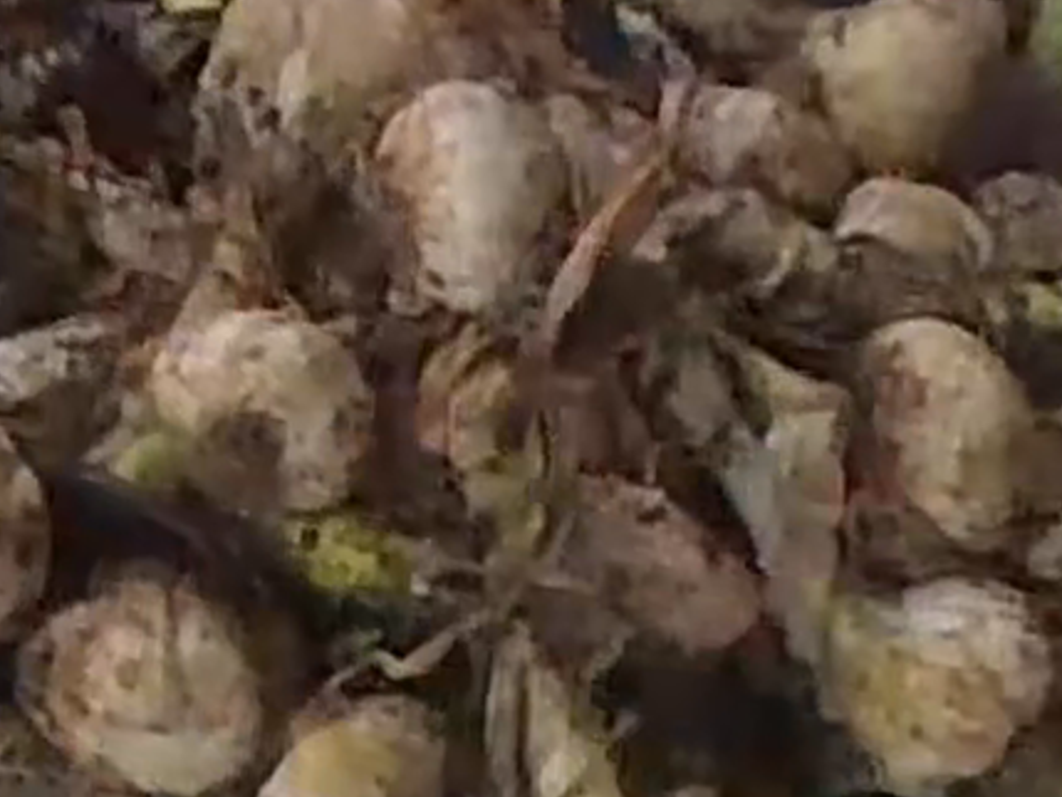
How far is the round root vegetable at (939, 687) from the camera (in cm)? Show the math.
Edges: (824, 684), (1053, 684)
Actual size ≈ 5.0 cm
Apparent size = 1053 - 824 = 229 px
Focal length ≈ 1860 px
Distance from the camera = focal length · actual size / apparent size = 1860 · 5.0 / 229 = 40.6 cm
